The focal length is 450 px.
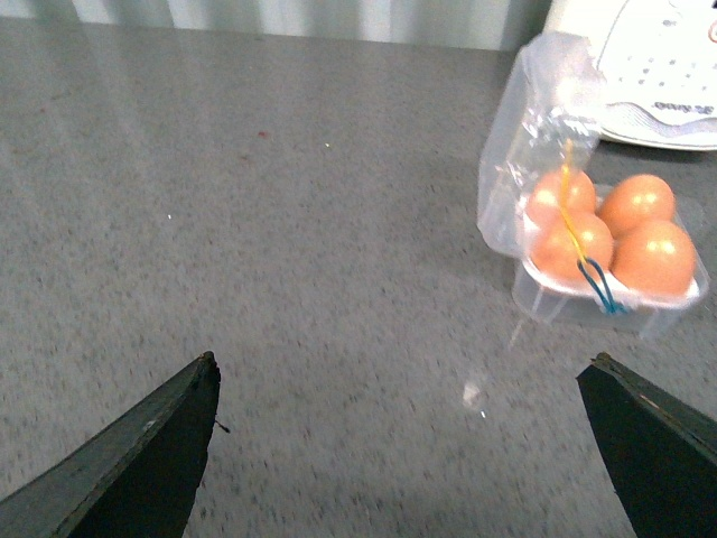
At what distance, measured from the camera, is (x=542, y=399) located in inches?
9.15

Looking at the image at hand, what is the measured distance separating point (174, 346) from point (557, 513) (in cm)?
21.1

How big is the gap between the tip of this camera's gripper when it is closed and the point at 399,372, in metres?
0.15

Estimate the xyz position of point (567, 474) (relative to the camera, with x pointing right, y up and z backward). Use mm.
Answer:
(97, -92, -205)

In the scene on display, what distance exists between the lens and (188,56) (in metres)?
0.60

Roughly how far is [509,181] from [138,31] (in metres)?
0.69

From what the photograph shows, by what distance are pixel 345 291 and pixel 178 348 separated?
0.10 m

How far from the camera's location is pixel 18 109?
47.7cm

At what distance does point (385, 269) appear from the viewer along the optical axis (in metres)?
0.30

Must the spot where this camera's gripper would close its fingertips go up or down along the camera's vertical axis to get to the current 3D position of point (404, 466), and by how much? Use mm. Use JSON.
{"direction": "down", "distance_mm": 67}

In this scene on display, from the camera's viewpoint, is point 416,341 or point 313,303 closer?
point 416,341

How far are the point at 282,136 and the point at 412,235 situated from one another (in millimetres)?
192

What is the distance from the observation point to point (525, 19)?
1.928 ft

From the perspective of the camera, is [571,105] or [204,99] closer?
[571,105]

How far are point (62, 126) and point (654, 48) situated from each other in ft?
1.77

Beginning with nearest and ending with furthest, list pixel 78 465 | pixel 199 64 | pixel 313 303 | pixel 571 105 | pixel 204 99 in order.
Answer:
pixel 78 465
pixel 571 105
pixel 313 303
pixel 204 99
pixel 199 64

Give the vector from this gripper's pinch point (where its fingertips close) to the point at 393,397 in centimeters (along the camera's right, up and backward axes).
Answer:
(1.0, -4.2, -13.2)

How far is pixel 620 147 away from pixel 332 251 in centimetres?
31.3

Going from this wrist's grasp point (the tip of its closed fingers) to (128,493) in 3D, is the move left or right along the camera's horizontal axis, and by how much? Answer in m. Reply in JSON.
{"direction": "left", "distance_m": 0.044}

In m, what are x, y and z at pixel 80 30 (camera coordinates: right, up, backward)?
(-0.424, 0.374, -0.676)

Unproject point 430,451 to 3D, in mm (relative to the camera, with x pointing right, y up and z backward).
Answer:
(35, -84, -213)

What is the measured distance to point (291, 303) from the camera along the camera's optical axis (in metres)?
0.28

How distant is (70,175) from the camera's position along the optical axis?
384 mm

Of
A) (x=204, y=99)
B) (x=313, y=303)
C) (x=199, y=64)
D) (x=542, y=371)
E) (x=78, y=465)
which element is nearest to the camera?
(x=78, y=465)

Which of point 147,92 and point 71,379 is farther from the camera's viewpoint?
point 147,92

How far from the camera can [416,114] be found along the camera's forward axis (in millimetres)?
473

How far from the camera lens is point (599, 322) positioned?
261 millimetres
